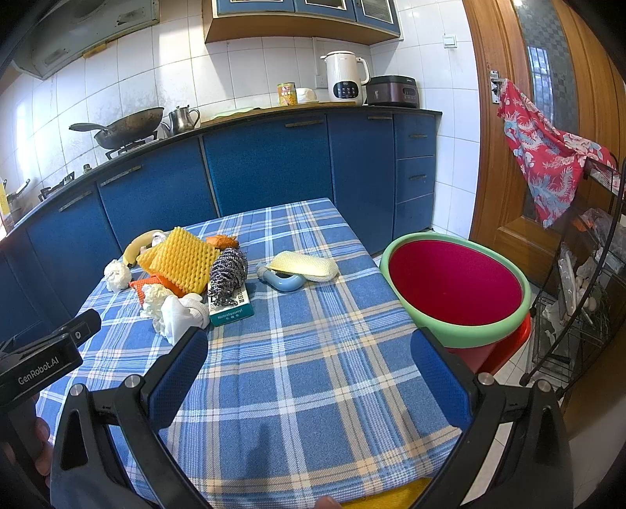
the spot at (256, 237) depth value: 44 centimeters.
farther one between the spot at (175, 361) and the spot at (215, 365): The spot at (215, 365).
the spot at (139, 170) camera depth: 57 centimeters.
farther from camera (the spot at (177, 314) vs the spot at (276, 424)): The spot at (177, 314).
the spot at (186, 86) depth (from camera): 85 centimeters.
